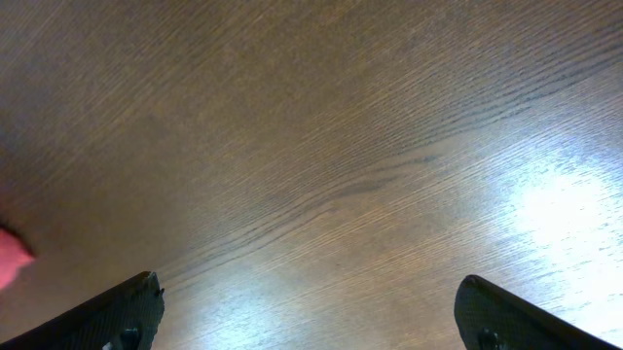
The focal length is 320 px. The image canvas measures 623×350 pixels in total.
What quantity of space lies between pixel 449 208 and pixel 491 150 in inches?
2.35

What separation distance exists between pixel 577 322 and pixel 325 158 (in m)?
0.29

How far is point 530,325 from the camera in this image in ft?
0.21

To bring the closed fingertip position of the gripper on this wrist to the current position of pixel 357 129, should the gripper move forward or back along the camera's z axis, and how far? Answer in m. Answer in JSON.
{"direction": "forward", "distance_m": 0.170}

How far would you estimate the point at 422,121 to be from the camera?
0.25m

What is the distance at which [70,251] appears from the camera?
0.37m

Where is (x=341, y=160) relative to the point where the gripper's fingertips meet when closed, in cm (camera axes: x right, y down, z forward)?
(2.9, -4.6, 18.2)

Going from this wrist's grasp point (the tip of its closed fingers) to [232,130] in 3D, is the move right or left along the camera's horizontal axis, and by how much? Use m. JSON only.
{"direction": "left", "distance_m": 0.068}

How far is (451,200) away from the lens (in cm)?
27.4

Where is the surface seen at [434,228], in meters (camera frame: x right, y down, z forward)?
(0.114, 0.050, 0.286)

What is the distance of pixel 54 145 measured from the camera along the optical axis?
1.048 ft

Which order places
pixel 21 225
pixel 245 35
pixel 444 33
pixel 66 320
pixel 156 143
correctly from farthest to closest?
pixel 21 225
pixel 156 143
pixel 245 35
pixel 444 33
pixel 66 320

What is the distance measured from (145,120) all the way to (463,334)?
29.8 cm

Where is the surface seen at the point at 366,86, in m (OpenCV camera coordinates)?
(0.046, -0.070, 0.251)

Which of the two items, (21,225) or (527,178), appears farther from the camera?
(21,225)

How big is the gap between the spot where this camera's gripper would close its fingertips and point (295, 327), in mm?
296

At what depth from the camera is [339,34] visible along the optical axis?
0.24 metres

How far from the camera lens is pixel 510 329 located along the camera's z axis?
0.07m

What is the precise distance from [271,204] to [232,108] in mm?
96

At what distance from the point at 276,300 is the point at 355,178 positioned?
0.17 meters

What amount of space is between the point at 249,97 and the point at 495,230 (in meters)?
0.24

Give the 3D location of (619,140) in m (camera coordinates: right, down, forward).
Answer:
(0.235, -0.025, 0.237)

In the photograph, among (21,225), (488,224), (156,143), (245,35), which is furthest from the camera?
(21,225)

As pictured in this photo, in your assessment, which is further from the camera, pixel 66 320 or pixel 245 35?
pixel 245 35

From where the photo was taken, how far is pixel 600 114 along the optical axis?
0.762 ft

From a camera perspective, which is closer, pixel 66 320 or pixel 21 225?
pixel 66 320

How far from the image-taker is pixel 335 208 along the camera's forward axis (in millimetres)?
294
